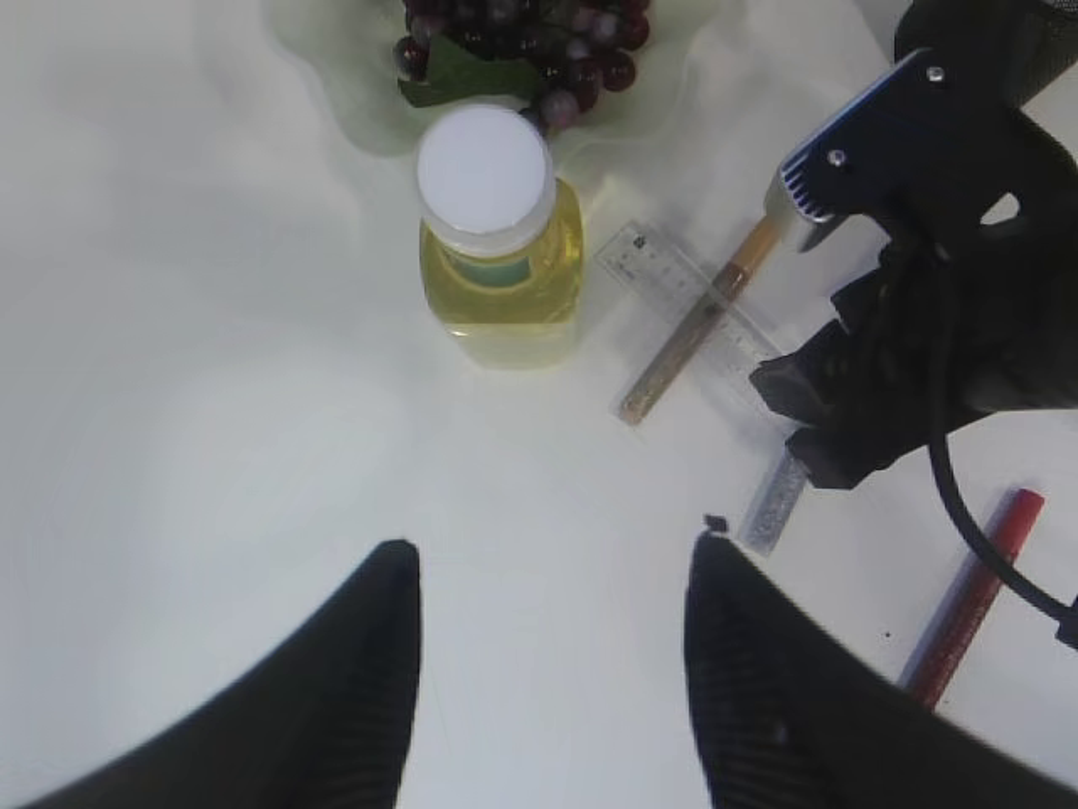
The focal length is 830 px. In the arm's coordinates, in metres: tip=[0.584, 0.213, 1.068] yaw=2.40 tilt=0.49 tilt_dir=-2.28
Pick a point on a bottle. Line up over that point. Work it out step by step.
Bottle: pixel (502, 228)
Where the gripper would land: (558, 512)
Gap right in the picture ≈ -0.016 m
Gap up in the picture ≈ 0.086 m
Picture right, in the arm's axes = (cos(yaw), sin(yaw)) = (cos(2.40), sin(2.40)) = (-0.737, 0.675)
Picture up, in the arm's axes = (-sin(yaw), cos(yaw)) = (-0.675, -0.737)
Move = gap right × picture right + gap up × picture up = -0.016 × (-0.737, 0.675) + 0.086 × (-0.675, -0.737) = (-0.046, -0.074) m
Target = tip + move = (0.584, 0.213) + (-0.046, -0.074) = (0.538, 0.139) m
Length of the move = √((-0.046)² + (-0.074)²) = 0.087 m
Lined up to begin with (within 0.02 m)? 0.087 ≥ 0.02, so no
